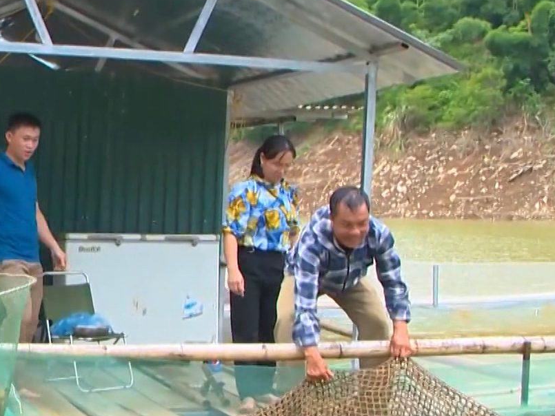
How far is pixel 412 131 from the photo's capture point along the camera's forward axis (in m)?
47.6

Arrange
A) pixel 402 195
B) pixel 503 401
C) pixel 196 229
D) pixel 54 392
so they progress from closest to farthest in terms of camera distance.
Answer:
pixel 54 392
pixel 503 401
pixel 196 229
pixel 402 195

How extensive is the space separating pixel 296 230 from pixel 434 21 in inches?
1868

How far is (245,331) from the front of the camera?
6094 millimetres

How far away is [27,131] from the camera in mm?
6289

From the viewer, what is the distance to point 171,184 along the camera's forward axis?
8192 mm

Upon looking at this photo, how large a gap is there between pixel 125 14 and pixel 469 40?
42.9 metres

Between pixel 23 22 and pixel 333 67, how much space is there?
261 cm

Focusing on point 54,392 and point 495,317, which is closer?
point 54,392

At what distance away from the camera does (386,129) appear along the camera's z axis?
157ft

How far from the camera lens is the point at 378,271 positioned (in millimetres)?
5226

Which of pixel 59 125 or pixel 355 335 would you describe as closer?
pixel 355 335

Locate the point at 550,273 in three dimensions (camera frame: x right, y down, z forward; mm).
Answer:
(2624, 636, 10478)

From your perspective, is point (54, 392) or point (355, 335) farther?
point (355, 335)

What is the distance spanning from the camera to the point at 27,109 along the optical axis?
760cm

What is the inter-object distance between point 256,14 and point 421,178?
38.9m

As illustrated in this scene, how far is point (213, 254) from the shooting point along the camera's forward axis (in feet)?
27.1

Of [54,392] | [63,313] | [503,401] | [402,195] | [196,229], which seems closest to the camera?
[54,392]

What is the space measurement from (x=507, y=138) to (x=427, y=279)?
3494 cm

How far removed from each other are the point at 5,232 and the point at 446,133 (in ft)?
135

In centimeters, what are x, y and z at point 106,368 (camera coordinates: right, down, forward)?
(-79, 74, 480)

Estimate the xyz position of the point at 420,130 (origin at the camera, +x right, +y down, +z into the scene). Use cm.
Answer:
(626, -340, 4741)

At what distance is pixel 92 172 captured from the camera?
788 cm
